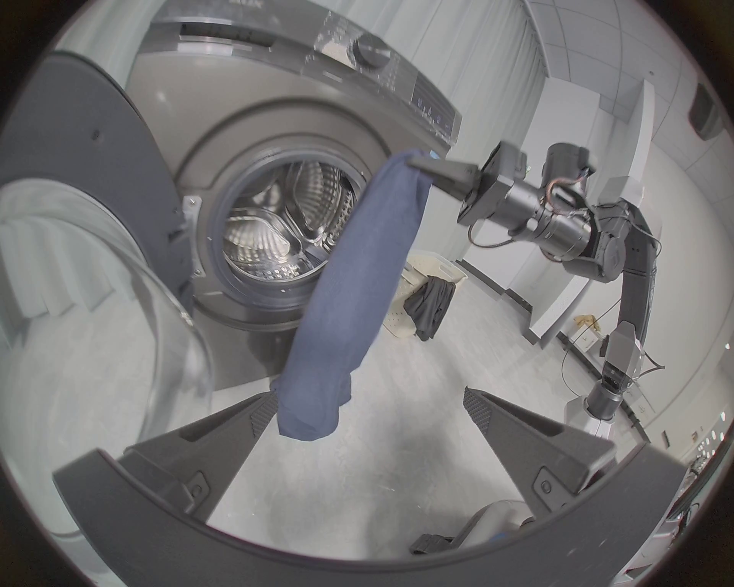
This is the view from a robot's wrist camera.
Depth-wise, of point <371, 149> and point <245, 355>, the nearer is point <371, 149>.
The z-distance from the camera to point <454, 333> is 1.14 m.
The distance between the lens and point <473, 137> is 1.09 m.
